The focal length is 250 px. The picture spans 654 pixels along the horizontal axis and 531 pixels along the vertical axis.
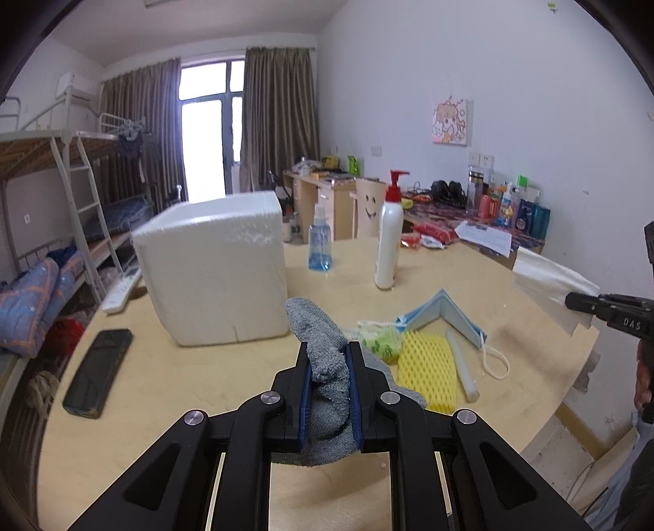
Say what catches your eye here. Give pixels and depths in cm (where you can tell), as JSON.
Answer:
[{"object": "yellow foam fruit net", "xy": [427, 374]}, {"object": "pale wooden tabletop", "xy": [164, 380], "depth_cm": 23.8}, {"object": "white foam cylinder", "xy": [460, 364], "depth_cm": 25.1}, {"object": "blue pleated face mask", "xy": [442, 315], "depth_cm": 34.6}, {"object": "white foam box", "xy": [213, 270], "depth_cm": 25.1}, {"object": "grey knitted sock", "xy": [323, 347], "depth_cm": 11.2}]

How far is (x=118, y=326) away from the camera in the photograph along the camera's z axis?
1.020 feet

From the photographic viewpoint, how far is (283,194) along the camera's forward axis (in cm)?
291.5

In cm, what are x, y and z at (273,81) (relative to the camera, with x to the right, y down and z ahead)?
(-78.5, -287.1, 263.5)

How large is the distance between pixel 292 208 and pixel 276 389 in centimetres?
306.7

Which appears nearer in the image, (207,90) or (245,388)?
(245,388)

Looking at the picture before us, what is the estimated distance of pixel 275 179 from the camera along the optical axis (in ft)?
9.694

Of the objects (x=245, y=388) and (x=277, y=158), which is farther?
(x=277, y=158)

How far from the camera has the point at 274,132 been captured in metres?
3.017

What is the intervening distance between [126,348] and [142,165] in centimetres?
320.7

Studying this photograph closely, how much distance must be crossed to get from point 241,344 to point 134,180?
12.416 ft

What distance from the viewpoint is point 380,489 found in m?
0.150

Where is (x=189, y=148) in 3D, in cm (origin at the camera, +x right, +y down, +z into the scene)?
(-200.5, -196.0, 281.7)

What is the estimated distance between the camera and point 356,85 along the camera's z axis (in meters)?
1.985

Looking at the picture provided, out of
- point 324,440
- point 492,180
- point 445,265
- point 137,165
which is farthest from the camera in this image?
point 137,165

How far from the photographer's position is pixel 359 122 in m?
2.144

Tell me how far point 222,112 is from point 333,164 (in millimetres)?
1905

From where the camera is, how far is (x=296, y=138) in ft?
10.437
